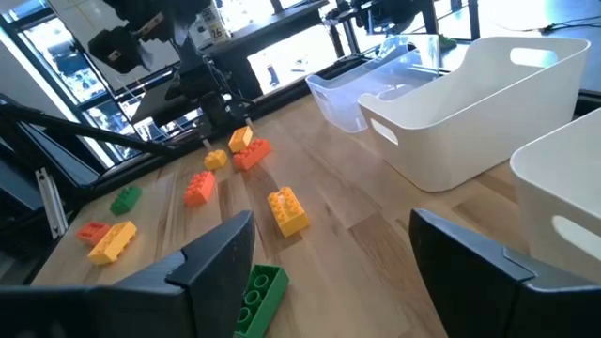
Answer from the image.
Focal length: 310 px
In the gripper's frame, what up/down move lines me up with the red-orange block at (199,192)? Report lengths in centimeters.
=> down: 14.3 centimeters
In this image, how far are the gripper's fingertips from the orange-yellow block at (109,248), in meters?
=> 0.439 meters
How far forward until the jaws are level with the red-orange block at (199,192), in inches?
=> 13.1 inches
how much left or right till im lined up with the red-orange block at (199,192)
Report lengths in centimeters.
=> left: 17.7 centimeters
